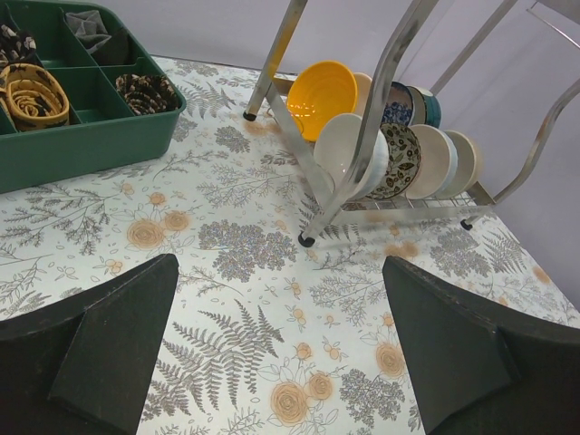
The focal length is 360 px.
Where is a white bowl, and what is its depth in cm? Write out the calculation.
Position in the image: (438, 169)
Endpoints: (430, 195), (434, 128)
Span in pixels = √((434 − 430)² + (195 − 128)²) = 67 px
True span ≈ 10.2 cm
Depth = focal length × true span / span in pixels = 360 × 10.2 / 67 = 54.8 cm
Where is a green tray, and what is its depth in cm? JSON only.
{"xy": [105, 136], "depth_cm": 38.1}
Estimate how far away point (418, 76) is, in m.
0.941
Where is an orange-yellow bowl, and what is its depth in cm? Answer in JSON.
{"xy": [323, 92], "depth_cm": 56.1}
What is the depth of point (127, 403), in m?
0.104
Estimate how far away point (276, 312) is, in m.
0.409
